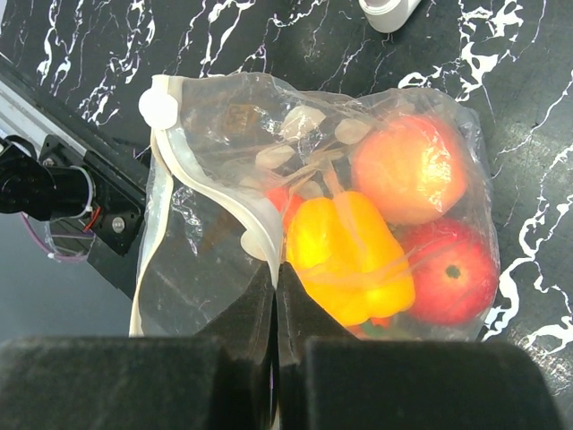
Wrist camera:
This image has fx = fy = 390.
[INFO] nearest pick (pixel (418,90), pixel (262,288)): pixel (262,288)
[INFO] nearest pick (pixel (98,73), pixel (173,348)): pixel (173,348)
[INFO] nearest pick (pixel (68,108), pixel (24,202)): pixel (24,202)
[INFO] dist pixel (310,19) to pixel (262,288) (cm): 31.9
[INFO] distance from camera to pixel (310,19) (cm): 35.8
